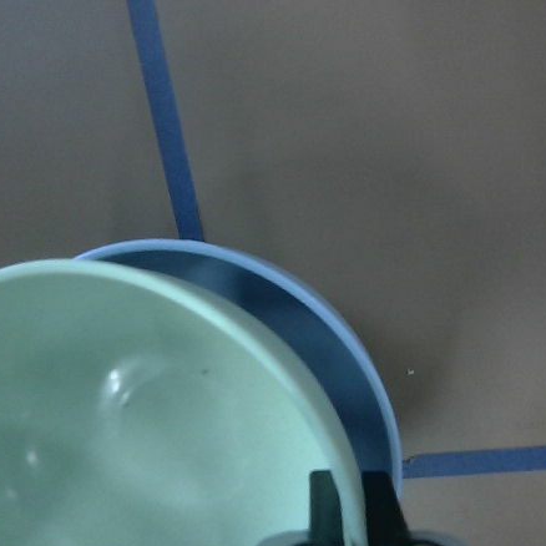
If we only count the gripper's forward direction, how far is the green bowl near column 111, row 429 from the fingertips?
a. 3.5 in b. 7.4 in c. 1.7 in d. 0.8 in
c.
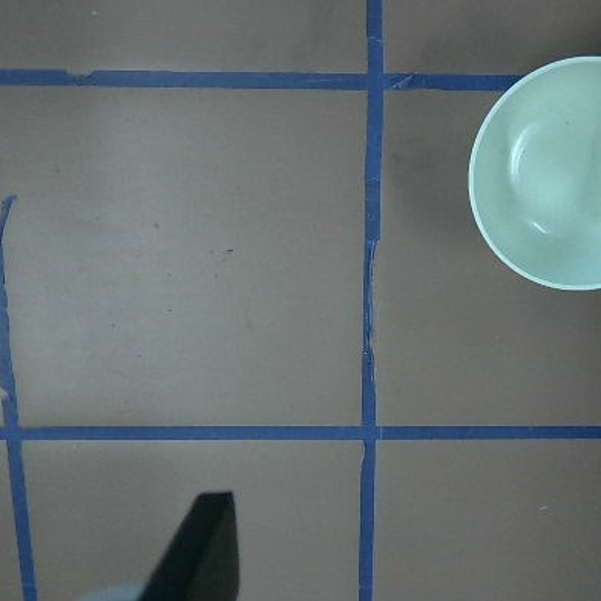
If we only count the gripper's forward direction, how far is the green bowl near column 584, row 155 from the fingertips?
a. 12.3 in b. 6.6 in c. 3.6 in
a.
